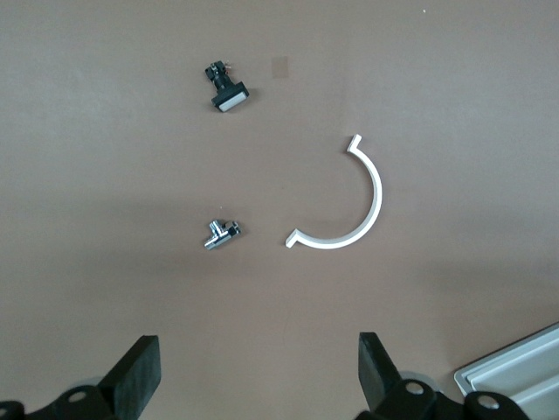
Query: Could you work out how far sideways the hand needs to shift to line up with the white curved plastic strip (inches)?
Result: Right 1.3 inches.
Query: What is the projected distance from the fingertips to the white curved plastic strip along the approach direction (inches)?
Result: 13.8 inches.
